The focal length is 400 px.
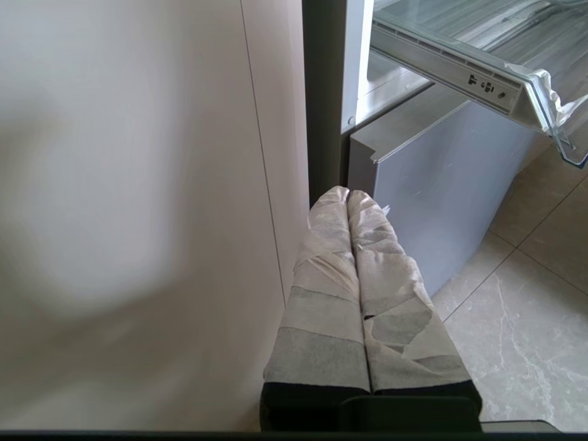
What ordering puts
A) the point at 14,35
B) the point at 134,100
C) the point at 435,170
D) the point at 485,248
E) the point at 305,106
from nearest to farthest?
the point at 14,35
the point at 134,100
the point at 305,106
the point at 435,170
the point at 485,248

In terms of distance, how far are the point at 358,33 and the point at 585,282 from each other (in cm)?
126.1

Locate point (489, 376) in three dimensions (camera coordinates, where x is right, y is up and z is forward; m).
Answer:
(0.542, -0.433, 1.090)

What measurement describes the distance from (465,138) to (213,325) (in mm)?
484

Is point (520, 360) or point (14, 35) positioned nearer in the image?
point (14, 35)

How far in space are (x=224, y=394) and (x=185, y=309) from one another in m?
0.346

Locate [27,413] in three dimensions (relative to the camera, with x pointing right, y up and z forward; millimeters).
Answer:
(-298, -217, 461)

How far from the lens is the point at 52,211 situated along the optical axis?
336mm

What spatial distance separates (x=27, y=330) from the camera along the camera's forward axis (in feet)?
1.285

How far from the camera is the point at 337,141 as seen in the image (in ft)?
1.700

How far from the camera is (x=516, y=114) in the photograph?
39.2cm

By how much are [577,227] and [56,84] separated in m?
1.598

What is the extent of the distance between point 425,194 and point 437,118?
15.1 centimetres

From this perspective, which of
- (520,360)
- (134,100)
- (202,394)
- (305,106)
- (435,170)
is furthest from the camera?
(520,360)

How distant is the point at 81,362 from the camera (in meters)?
0.470

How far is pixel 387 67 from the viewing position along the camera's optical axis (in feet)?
1.655

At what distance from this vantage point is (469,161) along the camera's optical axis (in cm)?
69.5

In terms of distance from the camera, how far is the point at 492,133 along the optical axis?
27.15 inches

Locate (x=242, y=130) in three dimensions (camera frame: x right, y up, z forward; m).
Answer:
(-0.054, 0.093, 0.421)

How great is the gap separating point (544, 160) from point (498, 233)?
1.456 feet

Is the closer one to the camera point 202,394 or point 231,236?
point 231,236

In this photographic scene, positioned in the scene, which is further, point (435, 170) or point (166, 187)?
point (435, 170)

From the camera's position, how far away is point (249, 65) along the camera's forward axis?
379 mm
